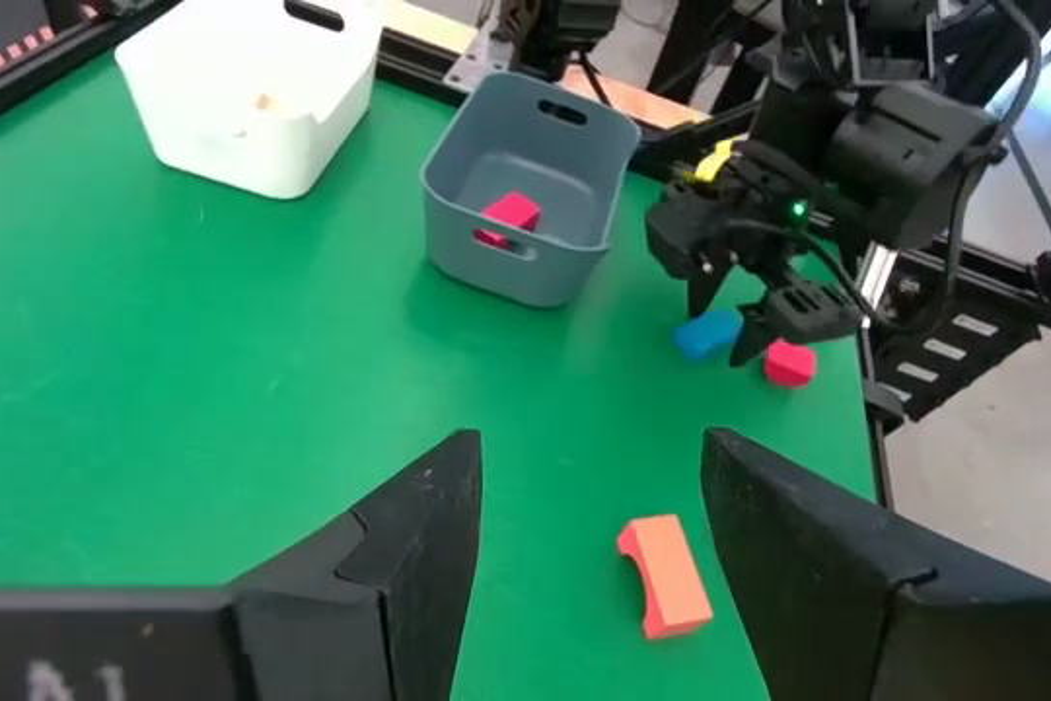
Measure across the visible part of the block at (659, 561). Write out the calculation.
Physical size ≈ 6.4 cm
Edges: (646, 519), (682, 634)
Size in pixels = √((682 − 646)² + (634 − 519)²) = 121 px
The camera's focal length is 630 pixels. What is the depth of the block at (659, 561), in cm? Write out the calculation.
Depth = focal length × physical size / size in pixels = 630 × 6.4 / 121 = 33.3 cm
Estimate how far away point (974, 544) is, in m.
1.562
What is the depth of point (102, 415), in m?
0.361
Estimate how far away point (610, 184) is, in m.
0.567
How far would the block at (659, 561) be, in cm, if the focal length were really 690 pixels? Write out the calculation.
Depth = focal length × physical size / size in pixels = 690 × 6.4 / 121 = 36.5 cm
